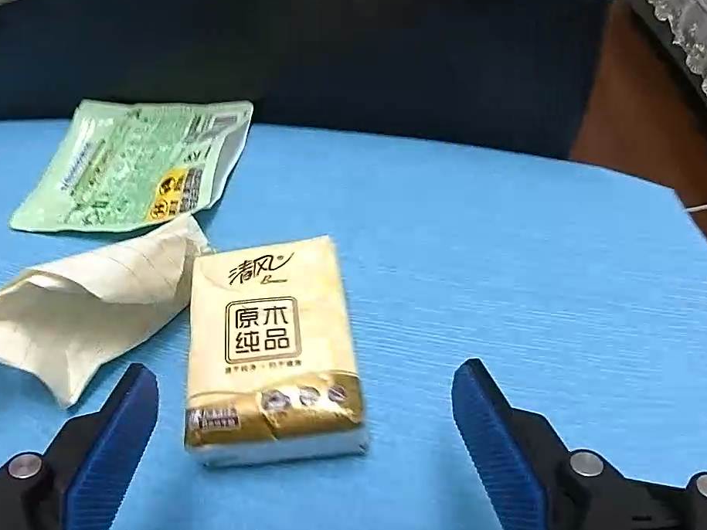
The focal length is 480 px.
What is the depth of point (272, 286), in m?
0.153
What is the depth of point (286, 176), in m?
0.225
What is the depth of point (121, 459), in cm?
9.0
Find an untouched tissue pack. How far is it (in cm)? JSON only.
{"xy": [275, 391], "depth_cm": 12.9}
